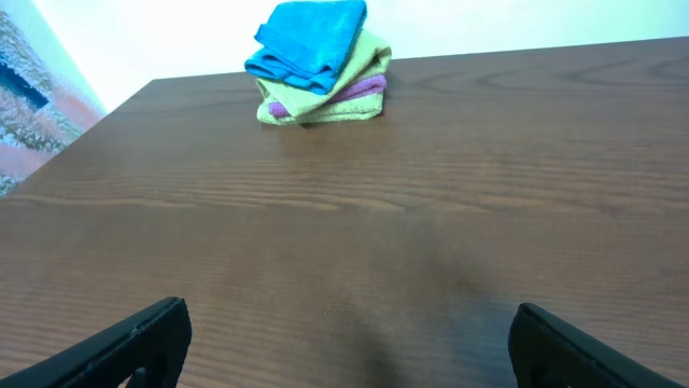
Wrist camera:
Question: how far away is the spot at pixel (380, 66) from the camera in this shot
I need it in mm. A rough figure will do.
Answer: 440

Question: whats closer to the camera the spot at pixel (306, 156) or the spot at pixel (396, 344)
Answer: spot at pixel (396, 344)

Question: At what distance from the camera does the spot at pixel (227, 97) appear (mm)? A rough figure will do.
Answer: 571

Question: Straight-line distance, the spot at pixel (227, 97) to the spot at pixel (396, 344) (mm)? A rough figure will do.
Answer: 484

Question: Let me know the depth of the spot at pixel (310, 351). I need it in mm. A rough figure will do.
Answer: 237

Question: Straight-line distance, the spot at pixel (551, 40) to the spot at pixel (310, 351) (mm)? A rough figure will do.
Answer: 576

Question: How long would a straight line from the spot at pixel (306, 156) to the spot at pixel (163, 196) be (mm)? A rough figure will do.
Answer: 168

